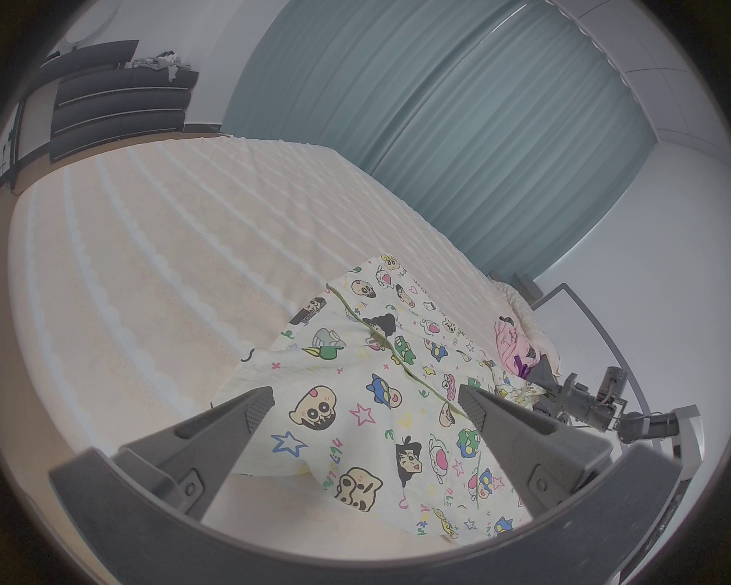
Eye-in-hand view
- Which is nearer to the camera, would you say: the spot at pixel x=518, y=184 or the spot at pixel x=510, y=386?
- the spot at pixel x=510, y=386
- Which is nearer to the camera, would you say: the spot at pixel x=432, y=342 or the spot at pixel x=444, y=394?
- the spot at pixel x=444, y=394
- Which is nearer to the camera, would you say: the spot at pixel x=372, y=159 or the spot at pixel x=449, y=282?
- the spot at pixel x=449, y=282
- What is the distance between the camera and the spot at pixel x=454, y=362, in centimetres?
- 34.0 cm
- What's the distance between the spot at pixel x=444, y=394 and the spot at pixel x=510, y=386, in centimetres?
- 29.6 cm
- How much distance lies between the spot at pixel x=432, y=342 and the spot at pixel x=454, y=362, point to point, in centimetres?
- 6.5 cm
